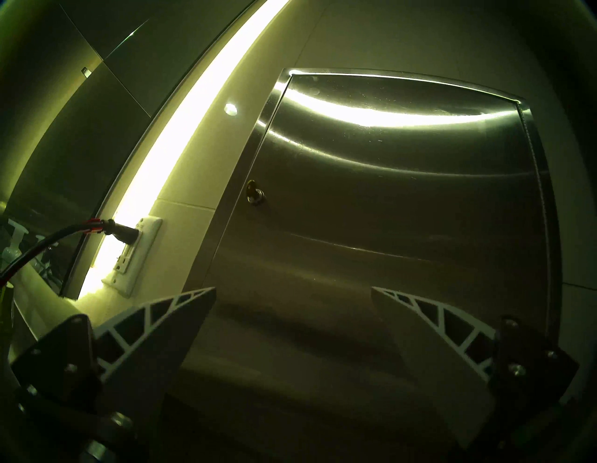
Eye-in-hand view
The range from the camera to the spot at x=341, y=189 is 277 millimetres.
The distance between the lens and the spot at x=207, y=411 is 214 millimetres.
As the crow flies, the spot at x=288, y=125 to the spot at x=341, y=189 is 140 millimetres.
